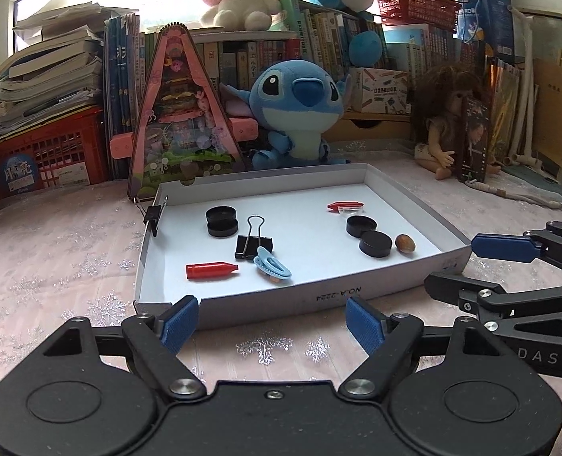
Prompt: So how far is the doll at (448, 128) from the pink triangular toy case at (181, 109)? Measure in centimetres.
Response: 48.7 centimetres

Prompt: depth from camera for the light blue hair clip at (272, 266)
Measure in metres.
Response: 0.249 metres

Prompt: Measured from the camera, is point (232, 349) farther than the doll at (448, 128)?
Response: no

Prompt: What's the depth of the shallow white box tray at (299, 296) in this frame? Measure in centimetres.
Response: 20.5 centimetres

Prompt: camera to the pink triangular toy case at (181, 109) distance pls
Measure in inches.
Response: 14.8 inches

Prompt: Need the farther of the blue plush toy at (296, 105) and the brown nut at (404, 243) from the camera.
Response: the blue plush toy

